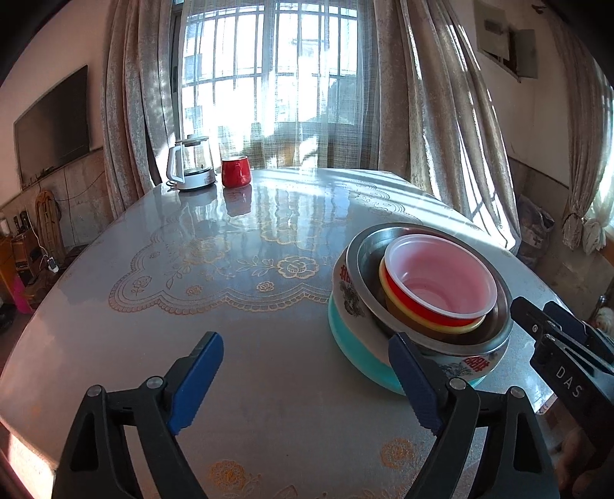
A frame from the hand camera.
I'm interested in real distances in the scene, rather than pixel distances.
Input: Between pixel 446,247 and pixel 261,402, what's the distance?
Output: Close to 0.235 m.
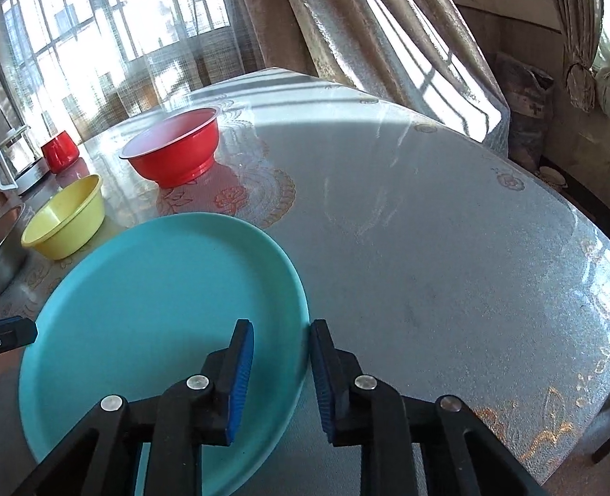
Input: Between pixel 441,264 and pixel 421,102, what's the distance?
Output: Close to 0.944 m.
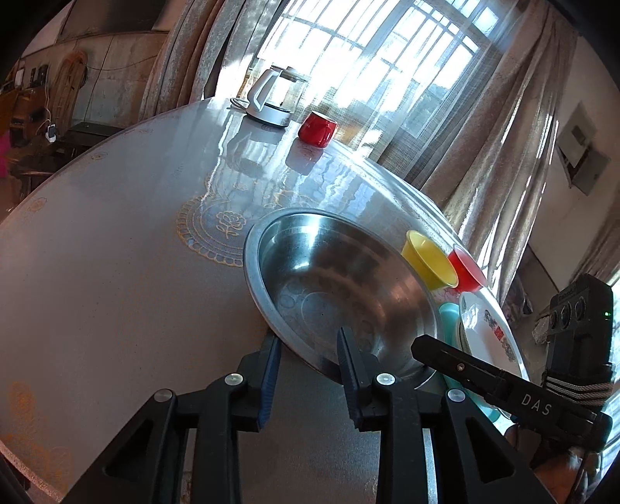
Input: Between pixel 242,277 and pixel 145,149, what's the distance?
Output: Close to 0.257 m.
